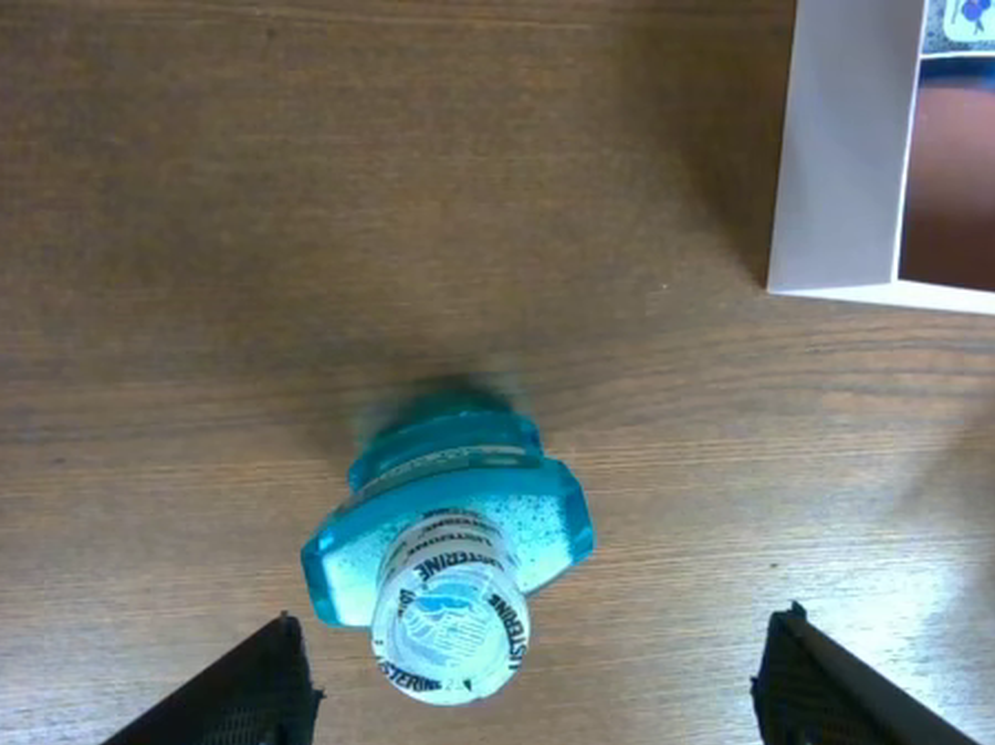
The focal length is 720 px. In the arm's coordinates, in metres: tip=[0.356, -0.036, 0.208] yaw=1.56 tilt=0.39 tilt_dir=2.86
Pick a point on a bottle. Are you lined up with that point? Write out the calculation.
Bottle: pixel (458, 529)
Spot straight below the gripper: (507, 538)
Gap right in the picture ≈ -0.010 m
Gap up in the picture ≈ 0.001 m
Picture right, in the arm's axes = (cos(yaw), sin(yaw)) = (cos(1.56), sin(1.56)) = (0.011, 1.000)
Picture up, in the arm's axes = (-sin(yaw), cos(yaw)) = (-1.000, 0.011)
Move = gap right * picture right + gap up * picture up = -0.010 * (0.011, 1.000) + 0.001 * (-1.000, 0.011) = (-0.001, -0.010) m
New position = tip + move = (0.356, -0.036) + (-0.001, -0.010) = (0.355, -0.046) m
Length of the move = sqrt((-0.001)^2 + (-0.010)^2) = 0.010 m
Lined up (within 0.02 m)? 0.010 < 0.02, so yes
